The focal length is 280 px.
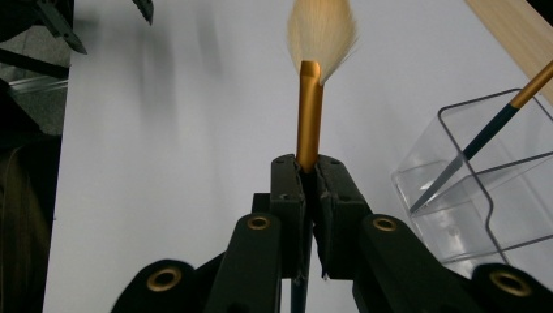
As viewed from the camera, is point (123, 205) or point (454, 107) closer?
point (454, 107)

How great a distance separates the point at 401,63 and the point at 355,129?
0.349 feet

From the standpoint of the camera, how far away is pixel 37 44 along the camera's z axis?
3.996ft

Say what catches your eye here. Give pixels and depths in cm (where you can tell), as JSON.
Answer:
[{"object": "pale bristles", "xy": [322, 30], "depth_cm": 8.9}, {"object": "clear plastic box", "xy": [470, 196]}, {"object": "paintbrush", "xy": [311, 111], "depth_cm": 9.2}]

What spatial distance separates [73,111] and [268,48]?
0.239 m

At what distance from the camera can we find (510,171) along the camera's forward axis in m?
0.176

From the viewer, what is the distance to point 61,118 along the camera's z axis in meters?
1.069

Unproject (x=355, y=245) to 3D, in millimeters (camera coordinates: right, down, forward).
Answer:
(21, 23, 74)

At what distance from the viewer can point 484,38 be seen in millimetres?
331

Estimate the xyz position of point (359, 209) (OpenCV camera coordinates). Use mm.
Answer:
(21, 14, 73)

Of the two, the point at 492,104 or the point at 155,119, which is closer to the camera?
the point at 492,104

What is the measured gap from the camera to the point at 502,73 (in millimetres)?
307

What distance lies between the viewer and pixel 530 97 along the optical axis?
170 millimetres

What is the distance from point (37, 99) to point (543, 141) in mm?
1469

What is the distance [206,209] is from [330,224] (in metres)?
0.207

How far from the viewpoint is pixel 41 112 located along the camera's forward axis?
1.085 meters

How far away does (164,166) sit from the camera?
0.944ft

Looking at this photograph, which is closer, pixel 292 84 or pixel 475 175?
pixel 475 175
